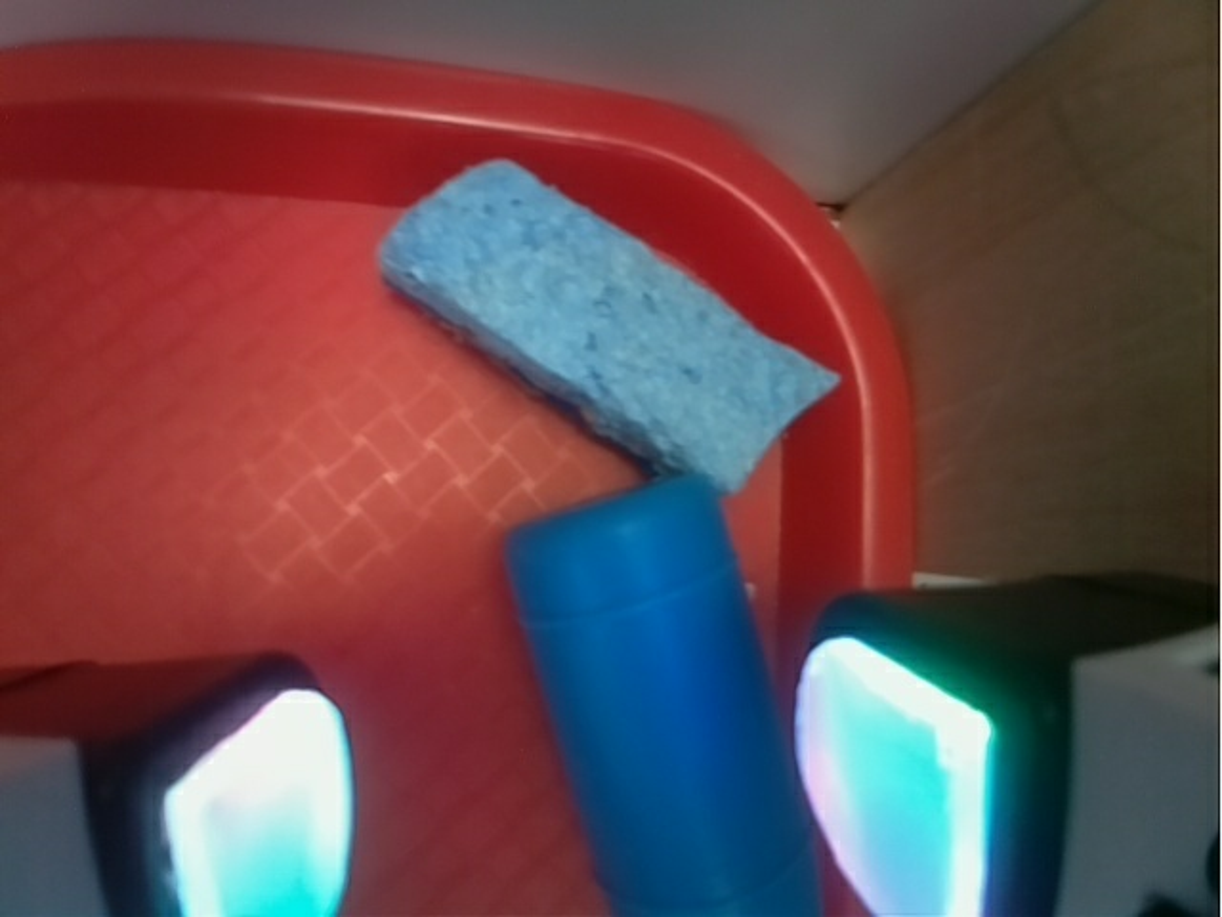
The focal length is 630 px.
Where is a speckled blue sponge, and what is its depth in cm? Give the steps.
Pixel: (548, 287)
Edges: (420, 202), (770, 441)
Apparent size = √((770 - 420)² + (441 - 202)²) = 424 px
Actual size ≈ 6.3 cm
Depth = focal length × actual size / apparent size = 630 × 6.3 / 424 = 9.4 cm
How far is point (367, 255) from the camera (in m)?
0.110
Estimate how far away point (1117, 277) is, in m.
0.074
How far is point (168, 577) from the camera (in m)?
0.098
